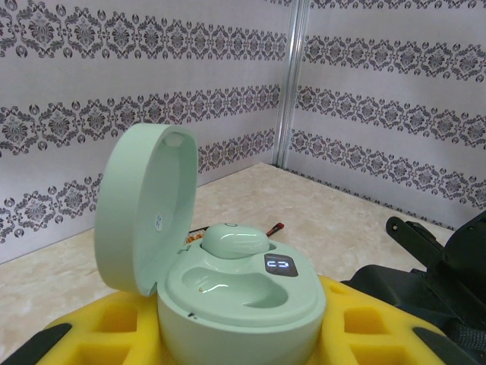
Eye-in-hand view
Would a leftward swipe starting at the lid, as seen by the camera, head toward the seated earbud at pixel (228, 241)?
no
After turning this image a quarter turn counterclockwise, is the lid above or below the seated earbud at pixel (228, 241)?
below
